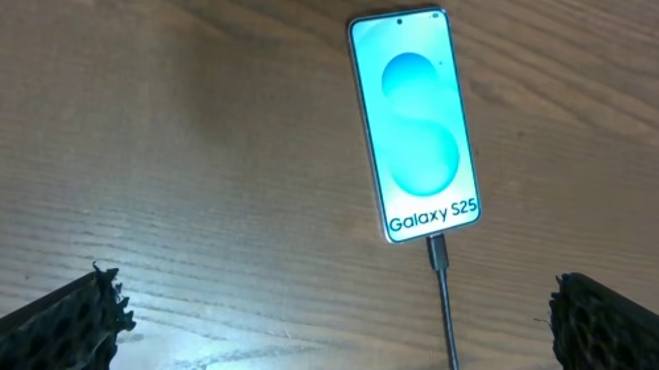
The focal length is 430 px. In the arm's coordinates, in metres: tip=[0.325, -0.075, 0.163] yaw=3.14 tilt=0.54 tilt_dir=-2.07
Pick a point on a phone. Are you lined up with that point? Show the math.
Phone: pixel (400, 41)
Where the gripper would land: (247, 207)
Error right in the image ≈ 0.094 m
Error up in the image ≈ 0.104 m
Image right, in the arm's axes = (cos(yaw), sin(yaw)) = (cos(3.14), sin(3.14)) = (-1.000, 0.002)
Image up, in the arm's axes = (-sin(yaw), cos(yaw)) = (-0.002, -1.000)
Move = error right * image right + error up * image up = 0.094 * (-1.000, 0.002) + 0.104 * (-0.002, -1.000) = (-0.094, -0.104) m
Target = tip + move = (0.325, -0.075) + (-0.094, -0.104) = (0.231, -0.179) m
Length of the move = sqrt((-0.094)^2 + (-0.104)^2) = 0.140 m
Lined up (within 0.02 m)? 0.140 >= 0.02, so no
